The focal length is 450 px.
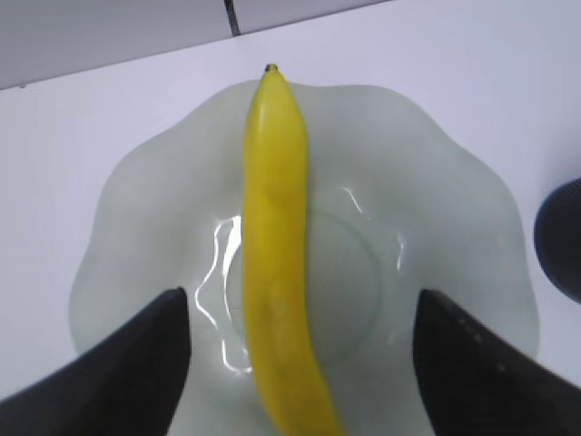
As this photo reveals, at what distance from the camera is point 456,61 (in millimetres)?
273

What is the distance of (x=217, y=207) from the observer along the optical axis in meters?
0.238

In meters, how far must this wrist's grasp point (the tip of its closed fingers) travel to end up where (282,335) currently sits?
0.098

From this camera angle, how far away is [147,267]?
0.737ft

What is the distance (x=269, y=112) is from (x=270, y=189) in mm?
36

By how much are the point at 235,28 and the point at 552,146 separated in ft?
0.657

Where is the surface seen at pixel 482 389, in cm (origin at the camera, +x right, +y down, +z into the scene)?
(3.4, 3.4, 8.1)

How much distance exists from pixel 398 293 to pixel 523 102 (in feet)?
0.451

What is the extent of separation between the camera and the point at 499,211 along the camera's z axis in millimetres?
212

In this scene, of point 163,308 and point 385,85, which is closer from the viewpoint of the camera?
point 163,308

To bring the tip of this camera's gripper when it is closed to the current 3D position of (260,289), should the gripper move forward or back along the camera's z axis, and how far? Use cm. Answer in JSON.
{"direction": "forward", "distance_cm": 9.4}

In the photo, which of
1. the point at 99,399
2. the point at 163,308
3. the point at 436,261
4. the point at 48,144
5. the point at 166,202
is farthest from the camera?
the point at 48,144

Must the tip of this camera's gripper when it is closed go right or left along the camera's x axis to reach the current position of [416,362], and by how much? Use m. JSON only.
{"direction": "right", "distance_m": 0.030}

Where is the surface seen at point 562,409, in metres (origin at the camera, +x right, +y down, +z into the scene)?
(0.041, 0.031, 0.067)

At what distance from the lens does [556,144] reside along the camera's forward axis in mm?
265

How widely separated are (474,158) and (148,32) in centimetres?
18.2

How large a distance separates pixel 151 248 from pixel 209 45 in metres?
0.131

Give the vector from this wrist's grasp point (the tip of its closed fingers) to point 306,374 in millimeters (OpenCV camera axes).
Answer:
(5, 47, 93)

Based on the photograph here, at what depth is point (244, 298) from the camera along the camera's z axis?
0.222 m

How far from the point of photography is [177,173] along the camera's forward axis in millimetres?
215

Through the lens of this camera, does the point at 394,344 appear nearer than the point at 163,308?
No

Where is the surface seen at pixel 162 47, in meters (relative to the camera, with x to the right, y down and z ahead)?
(-0.076, -0.091, 0.265)

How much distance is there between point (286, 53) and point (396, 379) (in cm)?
19.9

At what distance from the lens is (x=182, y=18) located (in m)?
0.240

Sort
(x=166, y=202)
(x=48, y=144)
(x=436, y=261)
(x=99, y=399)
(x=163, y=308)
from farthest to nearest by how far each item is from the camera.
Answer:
(x=48, y=144)
(x=436, y=261)
(x=166, y=202)
(x=163, y=308)
(x=99, y=399)

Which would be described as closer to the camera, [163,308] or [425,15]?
[163,308]

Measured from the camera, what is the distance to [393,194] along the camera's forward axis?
24.1 cm
